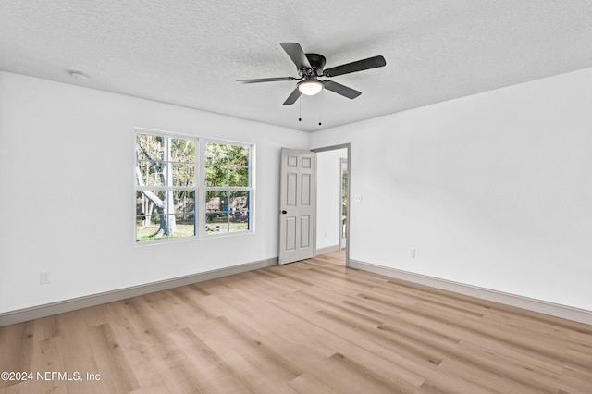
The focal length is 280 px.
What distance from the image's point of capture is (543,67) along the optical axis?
111 inches

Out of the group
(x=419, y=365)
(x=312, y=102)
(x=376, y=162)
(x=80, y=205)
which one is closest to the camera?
(x=419, y=365)

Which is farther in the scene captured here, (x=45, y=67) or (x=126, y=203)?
(x=126, y=203)

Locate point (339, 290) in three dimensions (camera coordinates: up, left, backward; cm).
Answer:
(-128, -59, -383)

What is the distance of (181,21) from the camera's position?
209 centimetres

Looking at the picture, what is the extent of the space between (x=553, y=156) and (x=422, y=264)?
79.9 inches

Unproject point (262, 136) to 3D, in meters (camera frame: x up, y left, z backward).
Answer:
(1.09, 0.61, -5.02)

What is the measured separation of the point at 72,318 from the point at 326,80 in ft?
11.9

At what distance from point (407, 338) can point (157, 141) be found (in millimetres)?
3890

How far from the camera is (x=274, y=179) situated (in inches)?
205

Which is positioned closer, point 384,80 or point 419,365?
point 419,365

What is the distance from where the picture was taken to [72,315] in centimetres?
306

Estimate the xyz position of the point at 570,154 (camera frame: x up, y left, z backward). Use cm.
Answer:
(45, -291, -297)

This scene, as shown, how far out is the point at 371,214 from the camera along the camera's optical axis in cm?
477

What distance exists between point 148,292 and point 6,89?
2722 millimetres

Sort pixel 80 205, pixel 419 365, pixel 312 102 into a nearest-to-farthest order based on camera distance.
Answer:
pixel 419 365 < pixel 80 205 < pixel 312 102

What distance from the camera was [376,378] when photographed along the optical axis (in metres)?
2.01

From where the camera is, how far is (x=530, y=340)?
254 cm

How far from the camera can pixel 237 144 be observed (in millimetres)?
4793

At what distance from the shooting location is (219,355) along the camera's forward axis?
2.30 meters

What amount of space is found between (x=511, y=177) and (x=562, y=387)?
2.21 metres

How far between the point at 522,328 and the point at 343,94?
294 cm

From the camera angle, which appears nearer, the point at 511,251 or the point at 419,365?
the point at 419,365
